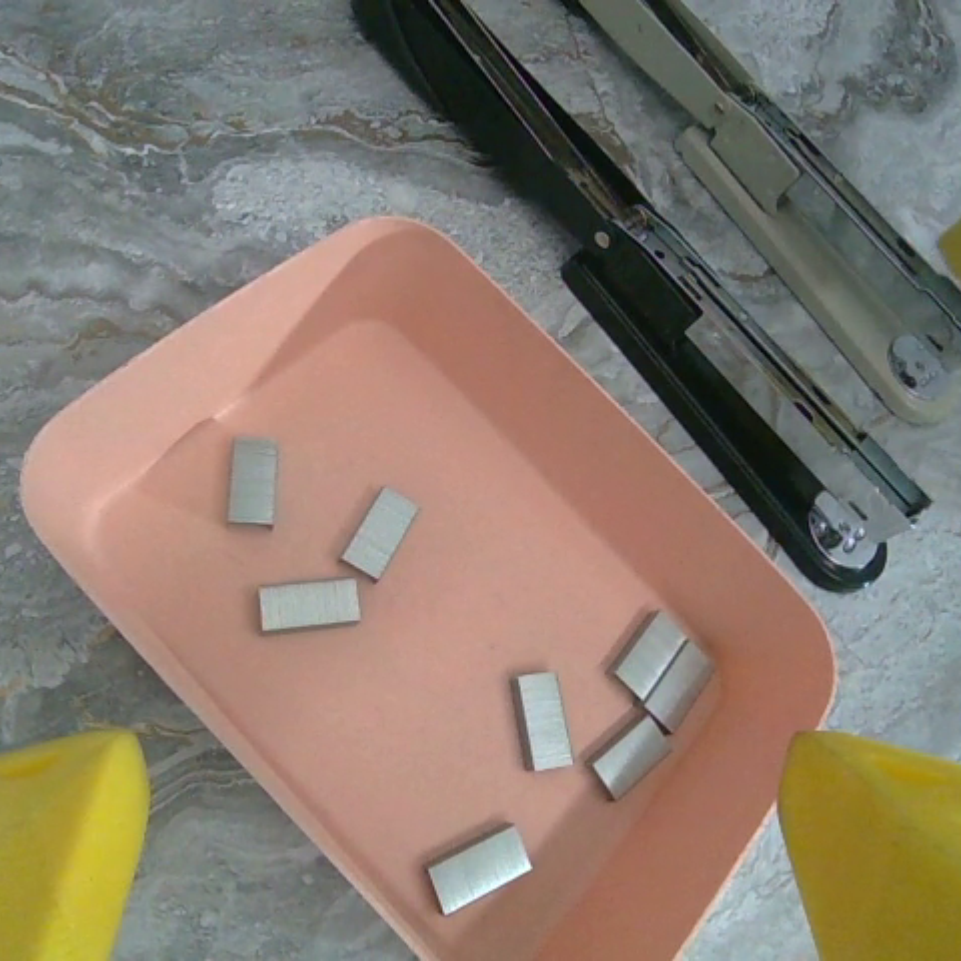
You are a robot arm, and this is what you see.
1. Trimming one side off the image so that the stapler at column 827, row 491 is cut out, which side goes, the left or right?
right
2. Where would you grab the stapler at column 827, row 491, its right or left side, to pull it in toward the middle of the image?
left
